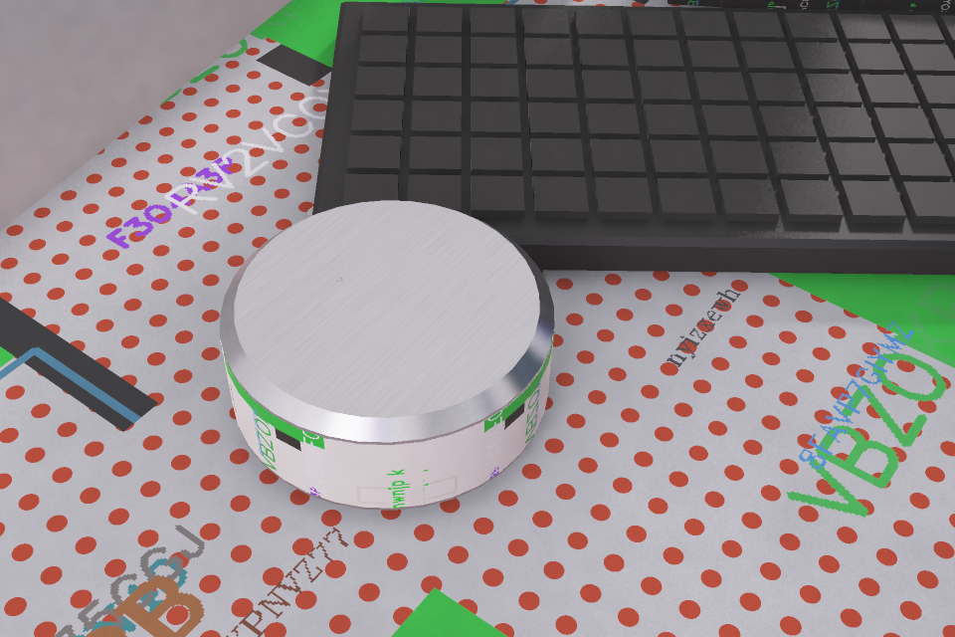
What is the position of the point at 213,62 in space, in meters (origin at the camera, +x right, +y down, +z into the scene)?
(-0.096, -0.093, 0.435)

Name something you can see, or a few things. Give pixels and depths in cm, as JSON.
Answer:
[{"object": "can", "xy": [388, 353], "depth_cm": 29.0}]

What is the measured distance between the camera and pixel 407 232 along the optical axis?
0.321 metres

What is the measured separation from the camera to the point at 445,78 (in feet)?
1.318

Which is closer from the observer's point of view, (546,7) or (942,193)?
(942,193)

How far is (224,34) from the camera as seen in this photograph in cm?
43.4

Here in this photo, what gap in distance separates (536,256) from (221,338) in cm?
10.3

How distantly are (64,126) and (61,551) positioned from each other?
149mm

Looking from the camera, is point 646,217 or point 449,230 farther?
point 646,217

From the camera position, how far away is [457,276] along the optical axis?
31.0 centimetres

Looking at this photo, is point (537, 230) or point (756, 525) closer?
point (756, 525)

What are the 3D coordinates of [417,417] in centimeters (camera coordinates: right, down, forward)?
(-1.4, 2.3, 27.7)

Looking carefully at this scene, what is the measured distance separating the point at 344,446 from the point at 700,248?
0.132m

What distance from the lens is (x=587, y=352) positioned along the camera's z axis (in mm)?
340

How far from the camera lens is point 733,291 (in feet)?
1.176

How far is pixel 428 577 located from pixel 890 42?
26.6 cm

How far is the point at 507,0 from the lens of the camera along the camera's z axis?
468 millimetres

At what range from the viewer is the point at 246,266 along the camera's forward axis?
0.312m
